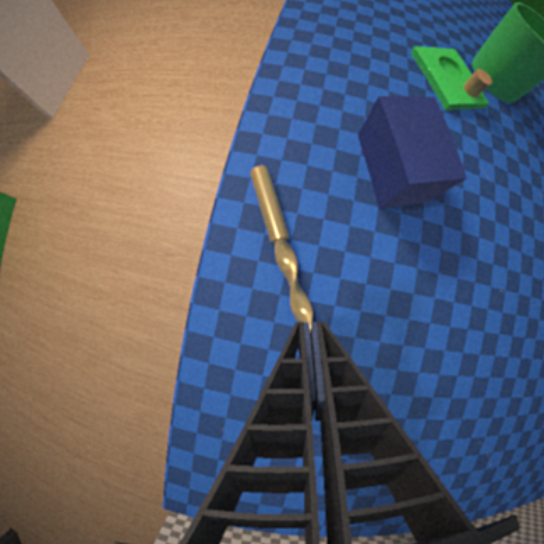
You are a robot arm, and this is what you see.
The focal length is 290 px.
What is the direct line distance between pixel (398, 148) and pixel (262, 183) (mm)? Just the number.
88
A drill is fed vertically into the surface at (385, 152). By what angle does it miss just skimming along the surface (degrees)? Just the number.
0
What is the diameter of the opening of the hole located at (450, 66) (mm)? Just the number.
28
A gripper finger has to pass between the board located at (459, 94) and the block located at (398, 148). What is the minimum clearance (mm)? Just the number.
57
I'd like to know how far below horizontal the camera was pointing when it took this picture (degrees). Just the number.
86
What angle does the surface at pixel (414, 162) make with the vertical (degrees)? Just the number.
90
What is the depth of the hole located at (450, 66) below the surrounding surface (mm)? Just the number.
7
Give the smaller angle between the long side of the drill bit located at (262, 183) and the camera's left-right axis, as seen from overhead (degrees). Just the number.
73
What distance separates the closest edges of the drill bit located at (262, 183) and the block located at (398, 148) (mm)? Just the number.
68
